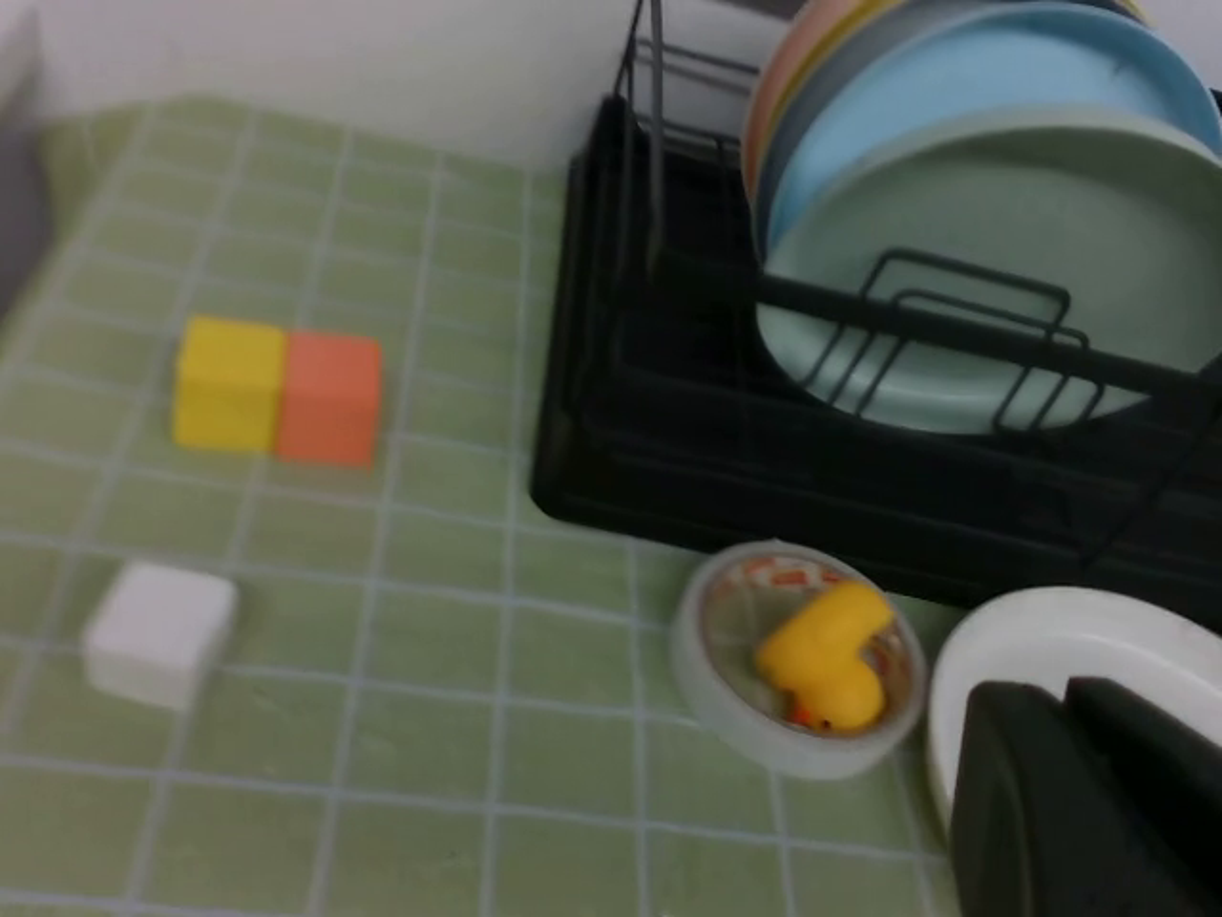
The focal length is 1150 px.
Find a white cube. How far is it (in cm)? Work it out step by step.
Position in the image: (163, 633)
Edge pixels: (139, 703), (173, 568)
Apparent size = sqrt((173 - 139)**2 + (703 - 568)**2) = 139 px
Real size ~ 4.4 cm
Distance from the camera = focal length * real size / apparent size = 1150 * 4.4 / 139 = 36.4 cm
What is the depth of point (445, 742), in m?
0.391
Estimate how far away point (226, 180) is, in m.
0.599
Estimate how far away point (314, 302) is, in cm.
54.5
